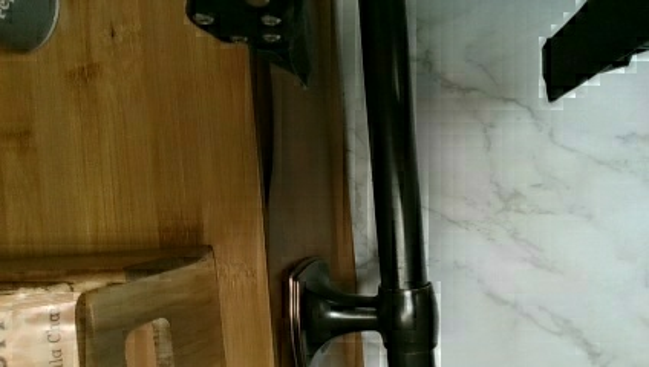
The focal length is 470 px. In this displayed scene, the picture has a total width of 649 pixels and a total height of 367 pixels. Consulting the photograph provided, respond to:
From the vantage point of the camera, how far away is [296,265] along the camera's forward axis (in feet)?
0.72

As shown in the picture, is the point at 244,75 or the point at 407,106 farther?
the point at 407,106

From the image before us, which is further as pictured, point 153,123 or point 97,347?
point 153,123

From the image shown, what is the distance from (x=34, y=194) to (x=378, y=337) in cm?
20.5

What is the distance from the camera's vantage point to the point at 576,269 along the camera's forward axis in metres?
0.26

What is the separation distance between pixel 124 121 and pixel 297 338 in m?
0.12

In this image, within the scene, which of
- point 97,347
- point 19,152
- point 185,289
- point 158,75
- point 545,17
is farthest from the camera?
point 545,17

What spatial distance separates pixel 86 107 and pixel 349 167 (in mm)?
154

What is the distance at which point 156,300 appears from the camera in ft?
0.52

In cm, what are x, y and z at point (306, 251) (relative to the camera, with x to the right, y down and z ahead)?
(-1.2, 3.6, 23.4)

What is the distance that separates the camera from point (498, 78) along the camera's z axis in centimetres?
27.4

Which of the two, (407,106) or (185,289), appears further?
(407,106)

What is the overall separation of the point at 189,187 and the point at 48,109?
8.3 centimetres

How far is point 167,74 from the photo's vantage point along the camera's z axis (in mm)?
196

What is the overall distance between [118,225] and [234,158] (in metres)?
0.06

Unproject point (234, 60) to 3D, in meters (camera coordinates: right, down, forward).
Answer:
(-0.038, -0.046, 0.186)

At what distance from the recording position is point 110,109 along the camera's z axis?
0.676 ft

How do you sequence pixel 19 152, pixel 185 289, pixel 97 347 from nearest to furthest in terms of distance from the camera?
pixel 97 347 → pixel 185 289 → pixel 19 152

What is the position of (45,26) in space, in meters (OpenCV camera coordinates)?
(-0.128, -0.068, 0.211)

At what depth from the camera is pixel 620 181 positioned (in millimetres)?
256

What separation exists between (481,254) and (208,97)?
0.18m

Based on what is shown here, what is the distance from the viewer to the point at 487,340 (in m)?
0.28

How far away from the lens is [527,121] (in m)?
0.27
